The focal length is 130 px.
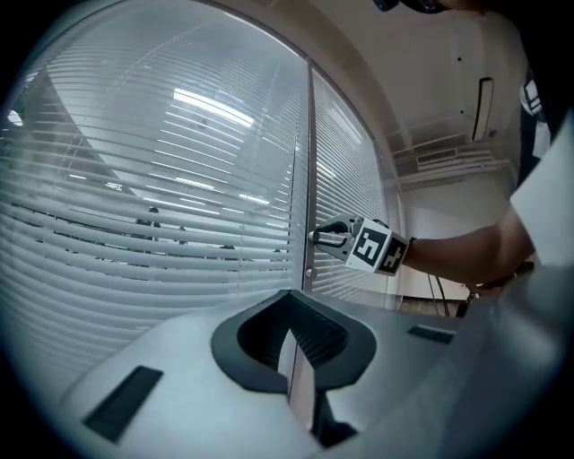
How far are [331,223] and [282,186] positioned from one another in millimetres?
142

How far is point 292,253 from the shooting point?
0.311 metres

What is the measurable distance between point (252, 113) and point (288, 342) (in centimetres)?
55.8

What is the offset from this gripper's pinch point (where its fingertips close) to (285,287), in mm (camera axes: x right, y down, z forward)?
(-12, 79, 179)

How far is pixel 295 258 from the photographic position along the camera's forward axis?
1.032ft

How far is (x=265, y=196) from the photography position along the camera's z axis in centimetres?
27.5

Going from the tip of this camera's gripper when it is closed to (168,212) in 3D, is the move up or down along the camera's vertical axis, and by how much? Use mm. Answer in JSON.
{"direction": "up", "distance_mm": 77}

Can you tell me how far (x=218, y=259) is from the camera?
207 mm

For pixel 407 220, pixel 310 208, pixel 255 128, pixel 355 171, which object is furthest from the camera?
pixel 407 220

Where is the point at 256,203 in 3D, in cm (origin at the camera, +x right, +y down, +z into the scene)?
(-6.0, -4.9, 26.3)

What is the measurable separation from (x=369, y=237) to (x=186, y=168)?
30.7cm

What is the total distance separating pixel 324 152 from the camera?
1.417 feet

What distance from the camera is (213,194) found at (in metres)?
0.209

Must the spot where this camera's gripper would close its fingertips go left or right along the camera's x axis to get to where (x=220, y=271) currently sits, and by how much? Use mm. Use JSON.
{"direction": "left", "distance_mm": 120}

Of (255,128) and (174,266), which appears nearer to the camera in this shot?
(174,266)

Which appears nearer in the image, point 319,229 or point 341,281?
point 319,229

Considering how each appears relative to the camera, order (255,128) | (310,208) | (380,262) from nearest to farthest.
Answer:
(380,262), (255,128), (310,208)

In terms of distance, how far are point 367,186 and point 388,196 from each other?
2.118ft

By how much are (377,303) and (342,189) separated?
73.9 cm

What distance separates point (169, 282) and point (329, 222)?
329 mm

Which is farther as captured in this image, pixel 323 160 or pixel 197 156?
pixel 323 160

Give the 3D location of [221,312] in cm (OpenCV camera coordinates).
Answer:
(-11.3, 14.3, 19.6)

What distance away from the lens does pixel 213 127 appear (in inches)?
8.08

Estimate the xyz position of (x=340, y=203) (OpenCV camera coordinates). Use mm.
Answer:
(191, -92, 465)

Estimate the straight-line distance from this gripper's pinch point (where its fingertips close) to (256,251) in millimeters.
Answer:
159

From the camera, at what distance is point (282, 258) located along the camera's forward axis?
0.961ft

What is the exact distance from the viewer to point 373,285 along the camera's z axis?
2.153 feet
